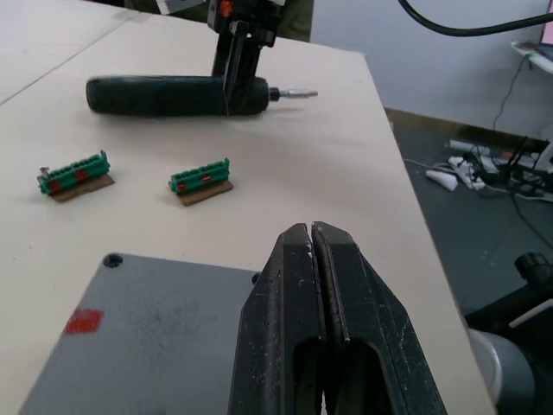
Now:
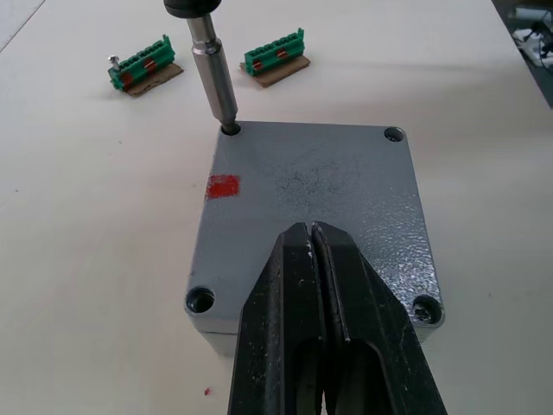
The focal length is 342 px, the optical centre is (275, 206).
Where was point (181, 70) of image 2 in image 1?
[113, 181]
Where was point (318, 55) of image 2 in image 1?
[241, 181]
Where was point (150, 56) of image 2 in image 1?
[83, 168]
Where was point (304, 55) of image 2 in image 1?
[229, 180]
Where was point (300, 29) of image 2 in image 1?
[226, 159]
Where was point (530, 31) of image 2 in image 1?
[462, 159]
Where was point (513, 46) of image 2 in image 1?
[411, 189]
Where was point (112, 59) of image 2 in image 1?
[42, 169]
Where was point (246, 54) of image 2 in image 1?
[173, 176]
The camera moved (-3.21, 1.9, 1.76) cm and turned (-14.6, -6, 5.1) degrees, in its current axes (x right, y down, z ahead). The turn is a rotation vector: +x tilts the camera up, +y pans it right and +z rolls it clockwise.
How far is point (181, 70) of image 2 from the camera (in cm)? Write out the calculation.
In image 1: (113, 181)
Lens distortion: small
Without the rotation = (113, 181) rotated by (14.6, 6, -5.1) degrees = (143, 106)
Parallax in x = 143 - 181 = -38 px
Pixels from centre = 143 - 275 = -132 px
Depth = (focal length × move right - pixels from centre × move ahead) / parallax = (342 × (-3.21) - (-132) × 1.76) / (-38) = (-1097.82 - (-232.32)) / (-38) = -865.5 / (-38) = 22.8 cm
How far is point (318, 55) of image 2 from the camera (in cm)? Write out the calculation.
In image 1: (241, 181)
Lens distortion: small
Without the rotation = (241, 181) rotated by (14.6, 6, -5.1) degrees = (270, 92)
Parallax in x = 270 - 318 = -48 px
Pixels from centre = 270 - 275 = -5 px
Depth = (focal length × move right - pixels from centre × move ahead) / parallax = (342 × (-3.21) - (-5) × 1.76) / (-48) = (-1097.82 - (-8.8)) / (-48) = -1089.02 / (-48) = 22.7 cm
